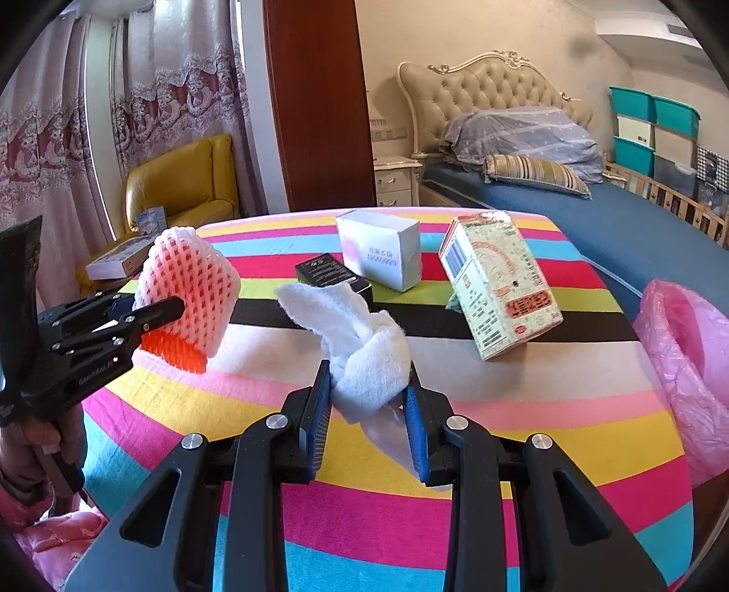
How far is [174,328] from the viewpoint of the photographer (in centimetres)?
18.1

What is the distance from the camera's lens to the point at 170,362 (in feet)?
0.594

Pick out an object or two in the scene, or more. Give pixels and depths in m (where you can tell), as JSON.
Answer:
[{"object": "white rectangular carton", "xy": [381, 247], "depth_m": 0.272}, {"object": "small black box", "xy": [331, 270], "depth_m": 0.259}, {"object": "pink plastic trash bag", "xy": [688, 364]}, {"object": "crumpled white tissue wad", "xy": [360, 346], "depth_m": 0.110}]

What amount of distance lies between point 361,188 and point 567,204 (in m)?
0.869

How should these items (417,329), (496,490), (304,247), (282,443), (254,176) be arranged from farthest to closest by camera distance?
(254,176)
(304,247)
(417,329)
(282,443)
(496,490)

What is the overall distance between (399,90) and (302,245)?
73.35 inches

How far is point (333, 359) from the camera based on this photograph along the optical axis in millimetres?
111

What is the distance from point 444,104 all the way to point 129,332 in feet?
7.065

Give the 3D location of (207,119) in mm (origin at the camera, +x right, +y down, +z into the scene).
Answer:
(-1072, -1220, 1367)

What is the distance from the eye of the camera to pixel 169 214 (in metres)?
1.356

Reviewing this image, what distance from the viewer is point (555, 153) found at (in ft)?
4.398

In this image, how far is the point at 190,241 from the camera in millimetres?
191

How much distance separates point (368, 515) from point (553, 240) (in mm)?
428

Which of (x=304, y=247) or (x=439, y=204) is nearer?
(x=304, y=247)

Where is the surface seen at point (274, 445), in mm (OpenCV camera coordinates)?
(-27, 42, 71)

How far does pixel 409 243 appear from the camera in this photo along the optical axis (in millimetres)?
261

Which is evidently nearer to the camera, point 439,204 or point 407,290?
point 407,290

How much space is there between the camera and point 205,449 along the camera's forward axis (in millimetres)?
63
